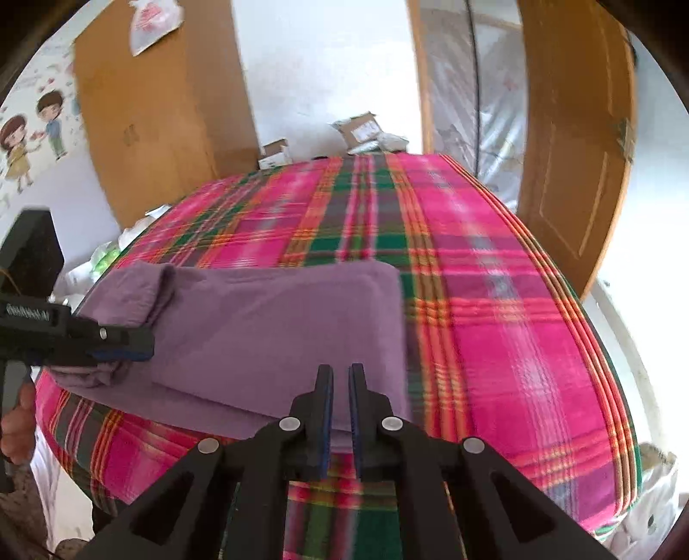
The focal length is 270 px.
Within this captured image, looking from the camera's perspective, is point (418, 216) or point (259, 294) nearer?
point (259, 294)

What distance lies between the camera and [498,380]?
0.145 metres

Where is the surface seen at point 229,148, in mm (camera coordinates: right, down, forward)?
(-530, -729, 1024)

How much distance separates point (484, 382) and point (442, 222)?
0.221m

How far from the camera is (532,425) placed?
115mm

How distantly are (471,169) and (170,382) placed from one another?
2020 millimetres

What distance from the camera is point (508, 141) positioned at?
4.413 feet

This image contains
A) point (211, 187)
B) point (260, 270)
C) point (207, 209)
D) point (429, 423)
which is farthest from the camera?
point (211, 187)

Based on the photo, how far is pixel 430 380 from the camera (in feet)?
0.513

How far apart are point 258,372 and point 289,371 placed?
0.070ft

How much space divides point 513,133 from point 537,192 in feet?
1.552

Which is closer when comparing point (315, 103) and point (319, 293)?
point (319, 293)

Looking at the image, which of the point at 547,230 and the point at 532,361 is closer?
the point at 532,361

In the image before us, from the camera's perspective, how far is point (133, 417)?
154 millimetres

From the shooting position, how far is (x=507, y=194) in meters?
1.622

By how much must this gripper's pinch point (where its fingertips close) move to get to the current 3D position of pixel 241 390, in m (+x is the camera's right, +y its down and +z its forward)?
(-0.064, 0.019, 0.022)

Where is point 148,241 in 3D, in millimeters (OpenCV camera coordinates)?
(-399, -125, 432)

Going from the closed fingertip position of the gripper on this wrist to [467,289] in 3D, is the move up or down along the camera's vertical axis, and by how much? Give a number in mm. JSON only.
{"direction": "up", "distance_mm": 47}

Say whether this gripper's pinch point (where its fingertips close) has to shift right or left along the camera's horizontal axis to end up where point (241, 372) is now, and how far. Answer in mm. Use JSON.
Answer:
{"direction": "left", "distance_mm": 67}

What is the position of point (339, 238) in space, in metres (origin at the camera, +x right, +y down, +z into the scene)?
(-0.001, -0.074, 0.304)

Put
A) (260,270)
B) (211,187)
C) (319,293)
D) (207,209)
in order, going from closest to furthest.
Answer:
(319,293) → (260,270) → (207,209) → (211,187)

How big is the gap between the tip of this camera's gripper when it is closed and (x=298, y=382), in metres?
0.036

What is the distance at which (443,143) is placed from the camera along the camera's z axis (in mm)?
1460

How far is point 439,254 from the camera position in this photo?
252 millimetres

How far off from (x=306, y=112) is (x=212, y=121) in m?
0.569

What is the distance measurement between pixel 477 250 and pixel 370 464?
251 mm

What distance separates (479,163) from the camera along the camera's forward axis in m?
1.514
